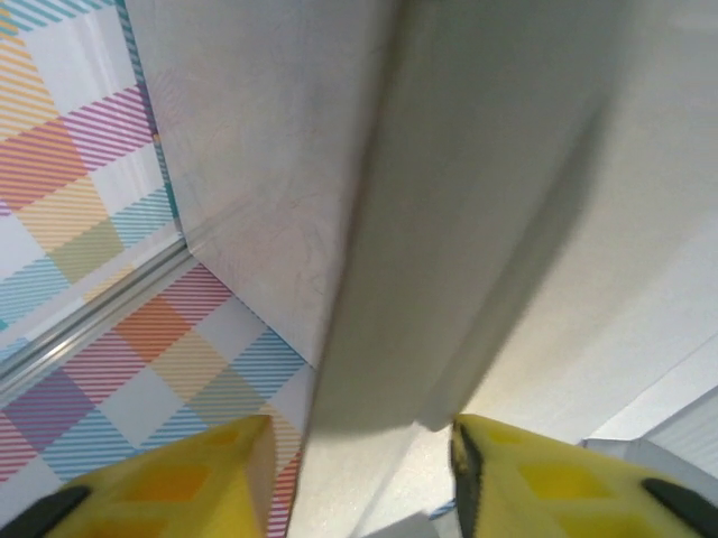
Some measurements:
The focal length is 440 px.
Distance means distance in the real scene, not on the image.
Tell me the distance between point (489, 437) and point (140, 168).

60 centimetres

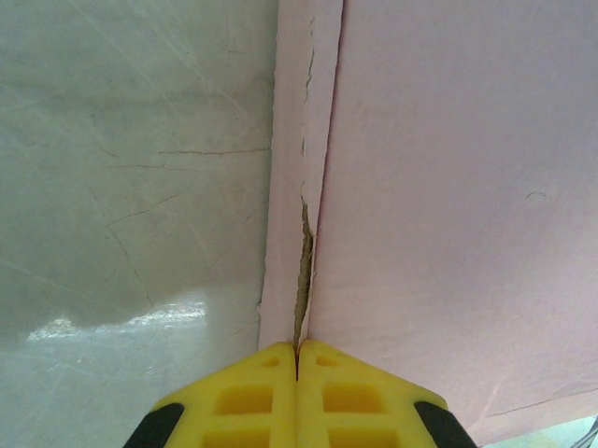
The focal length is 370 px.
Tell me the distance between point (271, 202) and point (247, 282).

3 centimetres

